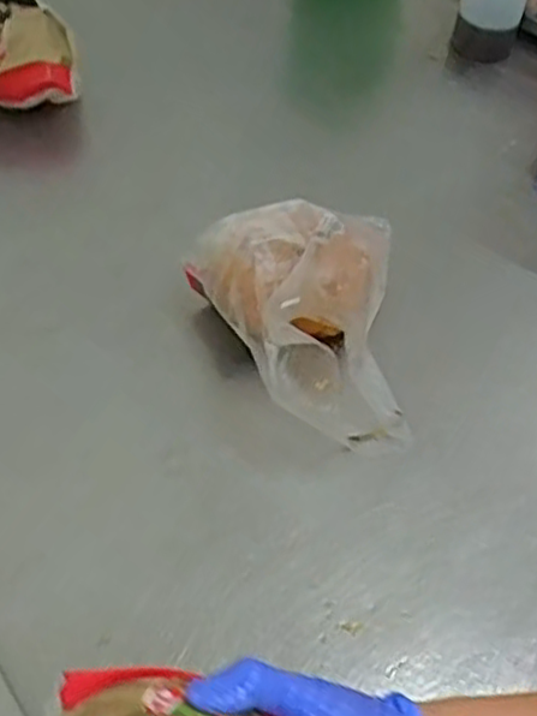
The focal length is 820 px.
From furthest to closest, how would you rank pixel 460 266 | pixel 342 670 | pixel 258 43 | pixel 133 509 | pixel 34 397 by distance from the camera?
pixel 258 43 > pixel 460 266 > pixel 34 397 > pixel 133 509 > pixel 342 670

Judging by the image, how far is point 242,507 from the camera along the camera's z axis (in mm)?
636

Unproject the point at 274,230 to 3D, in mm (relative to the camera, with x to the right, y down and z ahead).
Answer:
(5, -108, 706)

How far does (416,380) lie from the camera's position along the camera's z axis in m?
0.712

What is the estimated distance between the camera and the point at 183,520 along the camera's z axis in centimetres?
62.7

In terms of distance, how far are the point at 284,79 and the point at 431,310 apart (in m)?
0.606

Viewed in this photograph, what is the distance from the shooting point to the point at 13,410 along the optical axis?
69.6 centimetres

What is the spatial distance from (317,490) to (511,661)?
0.193m

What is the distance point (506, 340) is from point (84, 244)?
43.9cm

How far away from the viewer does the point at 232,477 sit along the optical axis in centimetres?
65.1

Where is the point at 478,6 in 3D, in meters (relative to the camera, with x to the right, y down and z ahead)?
(0.286, -0.476, 1.133)

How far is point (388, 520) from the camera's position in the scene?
0.635m

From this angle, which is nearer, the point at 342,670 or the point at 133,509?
the point at 342,670

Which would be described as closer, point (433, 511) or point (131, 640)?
point (131, 640)

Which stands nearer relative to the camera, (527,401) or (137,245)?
(527,401)

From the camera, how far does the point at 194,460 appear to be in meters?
0.664

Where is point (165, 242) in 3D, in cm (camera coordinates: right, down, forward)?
(-9.9, -11.1, 80.4)

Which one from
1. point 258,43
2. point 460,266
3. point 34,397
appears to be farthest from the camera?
point 258,43

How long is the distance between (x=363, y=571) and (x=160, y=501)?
6.56 inches

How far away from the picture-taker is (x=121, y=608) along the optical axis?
58.9cm

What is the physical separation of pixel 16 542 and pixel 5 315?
0.247 m

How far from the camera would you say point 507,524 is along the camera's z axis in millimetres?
635

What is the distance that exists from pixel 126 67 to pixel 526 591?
1.049 meters
